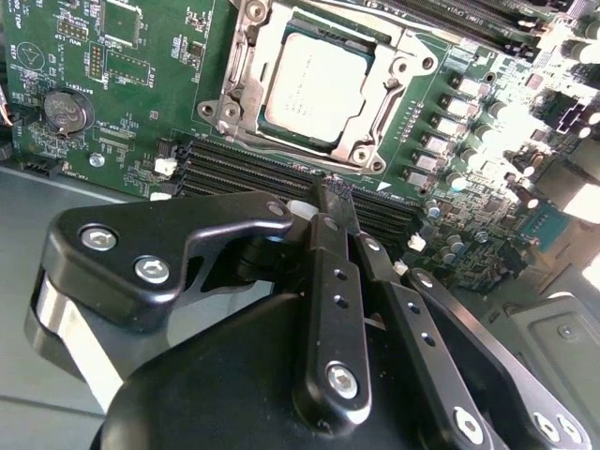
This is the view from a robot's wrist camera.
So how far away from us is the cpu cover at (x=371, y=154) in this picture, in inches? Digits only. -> 7.6
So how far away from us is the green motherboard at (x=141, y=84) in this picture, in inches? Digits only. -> 7.1
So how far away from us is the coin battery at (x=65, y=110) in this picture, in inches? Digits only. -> 7.1
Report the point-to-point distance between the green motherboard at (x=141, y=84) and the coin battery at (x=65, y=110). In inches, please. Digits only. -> 1.6
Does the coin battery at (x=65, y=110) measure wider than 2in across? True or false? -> False.
